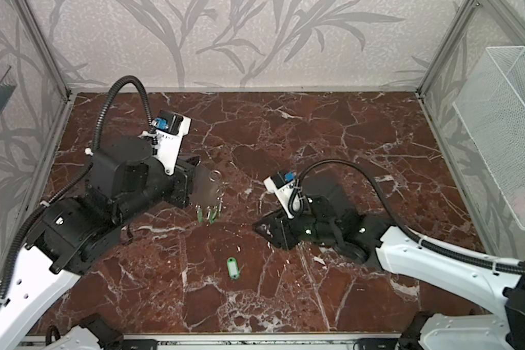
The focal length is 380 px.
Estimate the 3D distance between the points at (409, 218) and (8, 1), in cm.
117.1
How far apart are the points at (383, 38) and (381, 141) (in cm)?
31.2
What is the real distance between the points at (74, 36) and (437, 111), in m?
1.166
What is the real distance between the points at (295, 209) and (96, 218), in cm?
39.9
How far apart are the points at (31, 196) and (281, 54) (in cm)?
84.0
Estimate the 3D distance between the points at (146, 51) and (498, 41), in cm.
96.7
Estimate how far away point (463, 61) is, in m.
1.102
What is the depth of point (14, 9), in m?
1.006
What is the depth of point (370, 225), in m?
0.627
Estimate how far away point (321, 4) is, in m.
1.056
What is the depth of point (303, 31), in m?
1.122
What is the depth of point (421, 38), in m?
1.146
